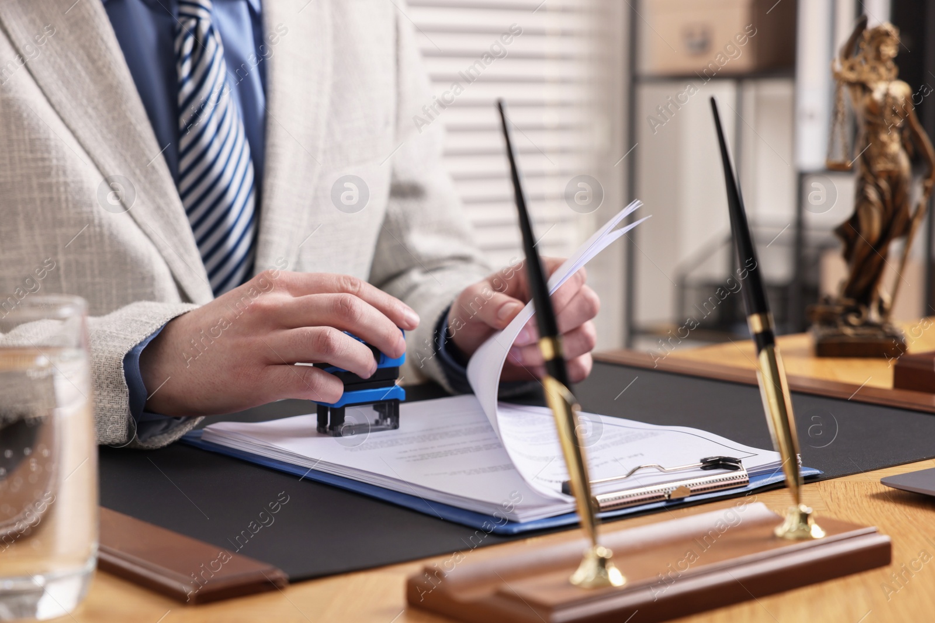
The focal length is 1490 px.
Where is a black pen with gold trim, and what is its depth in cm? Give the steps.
Position in the image: (560, 394)
Endpoints: (500, 99), (601, 585)
Apparent span = √((601 − 500)² + (585 − 99)²) = 496 px
Real span ≈ 20.1 cm
Depth = focal length × real span / apparent span = 1490 × 20.1 / 496 = 60.4 cm
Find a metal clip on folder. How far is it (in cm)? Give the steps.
Position in the image: (671, 487)
Endpoints: (564, 492), (745, 472)
Apparent span = √((745 − 564)² + (492 − 472)²) = 182 px
Real span ≈ 9.1 cm
Depth = focal length × real span / apparent span = 1490 × 9.1 / 182 = 74.5 cm
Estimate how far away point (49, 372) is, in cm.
59.5
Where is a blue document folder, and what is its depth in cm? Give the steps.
Position in the image: (471, 515)
Endpoints: (182, 440), (817, 473)
Apparent span = √((817 − 182)² + (473 − 440)²) = 636 px
Real span ≈ 31.4 cm
Depth = focal length × real span / apparent span = 1490 × 31.4 / 636 = 73.6 cm
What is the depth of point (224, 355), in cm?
89.0
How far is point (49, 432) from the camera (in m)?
0.597
